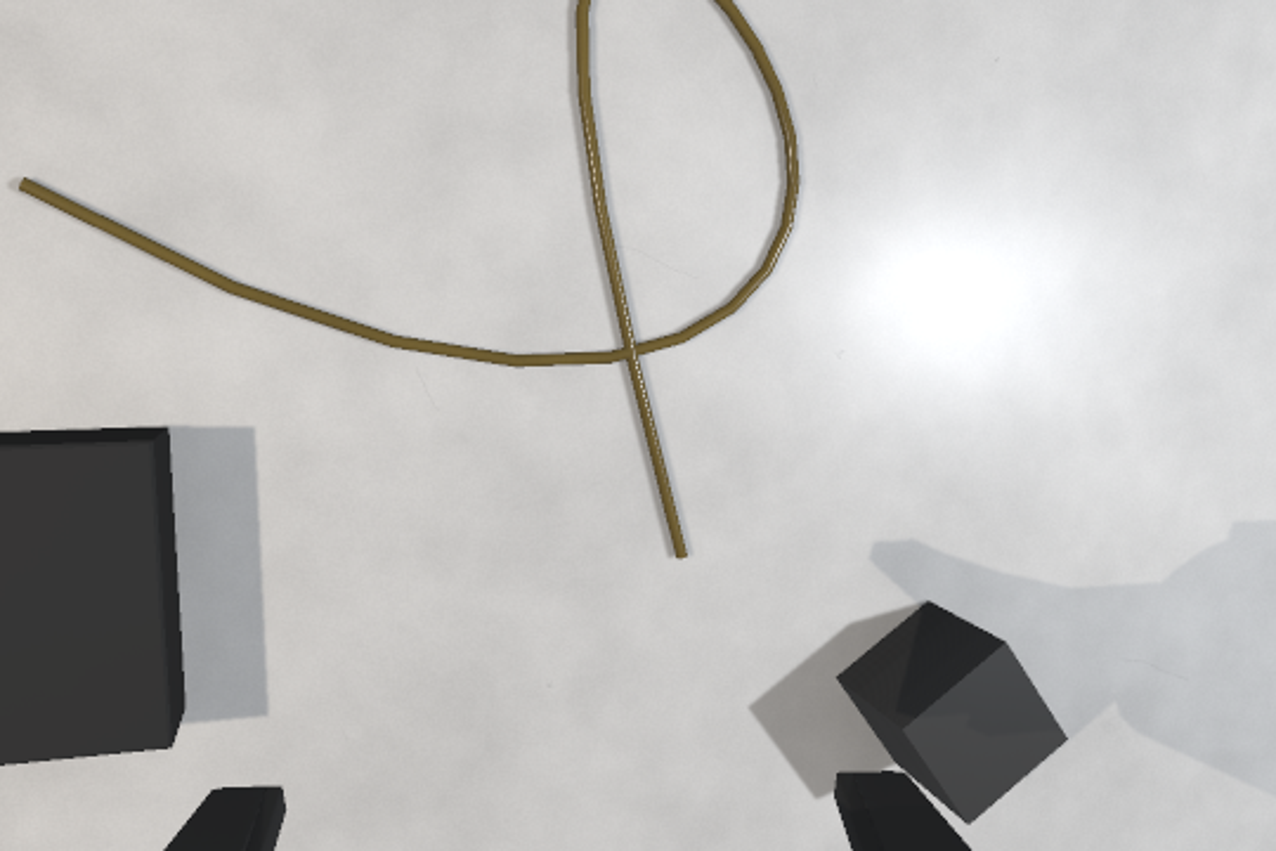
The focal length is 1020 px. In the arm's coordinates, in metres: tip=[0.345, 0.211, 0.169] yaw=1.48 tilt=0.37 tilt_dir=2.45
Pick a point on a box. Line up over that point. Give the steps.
Box: at (5, 596)
Going straight down, the gripper lands at: (434, 510)
Offset right in the image ≈ -0.101 m
Offset up in the image ≈ -0.007 m
Image right, in the arm's axes = (cos(yaw), sin(yaw)) = (cos(1.48), sin(1.48)) = (0.091, 0.996)
Image up, in the arm's axes = (-sin(yaw), cos(yaw)) = (-0.996, 0.091)
Move = offset right * image right + offset up * image up = -0.101 * (0.091, 0.996) + (-0.007) * (-0.996, 0.091) = (-0.002, -0.101) m
New position = tip + move = (0.345, 0.211) + (-0.002, -0.101) = (0.343, 0.110) m
Length of the move = sqrt((-0.002)^2 + (-0.101)^2) = 0.101 m
Already lined up (within 0.02 m)? 0.101 >= 0.02, so no
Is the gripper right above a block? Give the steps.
Block: at (953, 710)
Going straight down, the gripper lands at: (434, 510)
Offset right in the image ≈ 0.138 m
Offset up in the image ≈ -0.058 m
Image right, in the arm's axes = (cos(yaw), sin(yaw)) = (cos(1.48), sin(1.48)) = (0.091, 0.996)
Image up, in the arm's axes = (-sin(yaw), cos(yaw)) = (-0.996, 0.091)
Move = offset right * image right + offset up * image up = 0.138 * (0.091, 0.996) + (-0.058) * (-0.996, 0.091) = (0.070, 0.132) m
New position = tip + move = (0.345, 0.211) + (0.070, 0.132) = (0.415, 0.343) m
Length of the move = sqrt(0.070^2 + 0.132^2) = 0.149 m
Lined up (within 0.02 m)? 0.149 >= 0.02, so no
